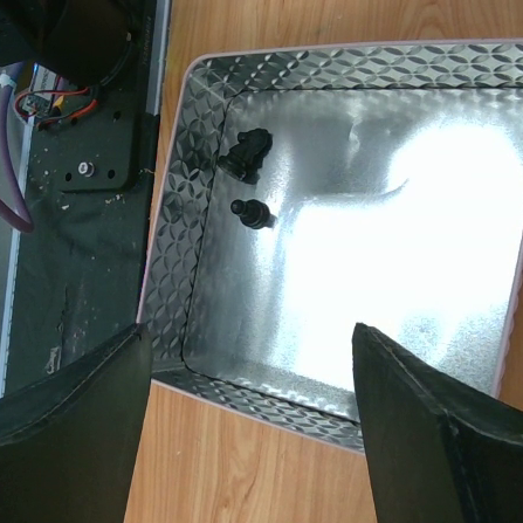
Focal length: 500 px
The lateral shift required before the jaws line up with the silver tray at (370, 76) is 6.4cm right.
To be level with the silver tray at (370, 76), the gripper must still advance 15.4cm.
